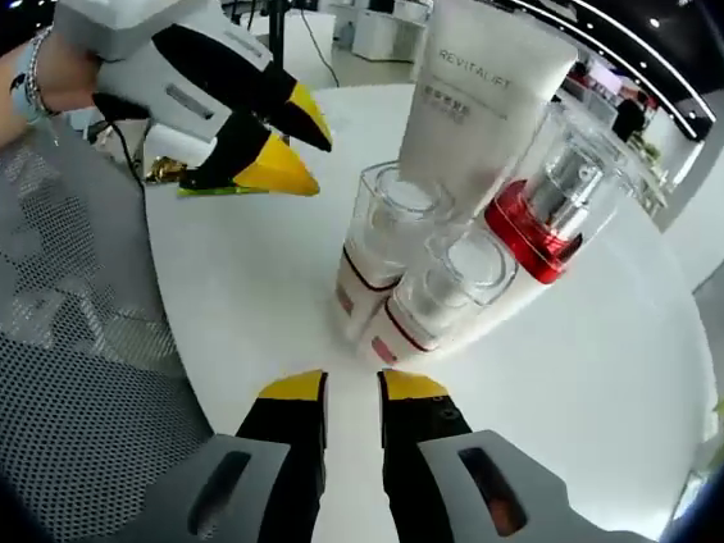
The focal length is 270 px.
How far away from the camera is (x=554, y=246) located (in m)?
0.07

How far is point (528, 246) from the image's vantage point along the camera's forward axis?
0.08m

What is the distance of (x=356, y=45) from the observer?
254.0cm

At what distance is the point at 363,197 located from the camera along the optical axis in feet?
0.31

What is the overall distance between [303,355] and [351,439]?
0.06 m

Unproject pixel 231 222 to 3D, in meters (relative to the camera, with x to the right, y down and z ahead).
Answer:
(-0.113, -0.042, 0.213)

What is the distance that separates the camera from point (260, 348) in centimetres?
16.5

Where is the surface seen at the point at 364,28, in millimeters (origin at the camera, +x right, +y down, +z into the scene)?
(61, -2908, 2284)

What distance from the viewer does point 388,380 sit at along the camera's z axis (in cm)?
9.4

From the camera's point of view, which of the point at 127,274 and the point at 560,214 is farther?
the point at 127,274

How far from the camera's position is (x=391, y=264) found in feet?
0.32

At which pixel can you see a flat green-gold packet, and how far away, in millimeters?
(164, 169), 232 millimeters

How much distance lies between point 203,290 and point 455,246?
0.18m

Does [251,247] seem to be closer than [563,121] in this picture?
No

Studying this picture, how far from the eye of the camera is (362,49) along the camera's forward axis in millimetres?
2527

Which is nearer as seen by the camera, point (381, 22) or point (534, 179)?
point (534, 179)

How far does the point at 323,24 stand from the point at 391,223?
2.04 m

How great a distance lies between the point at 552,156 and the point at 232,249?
21.5 centimetres

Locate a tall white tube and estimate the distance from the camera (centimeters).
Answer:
(473, 92), 7.7 centimeters

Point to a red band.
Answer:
(526, 236)
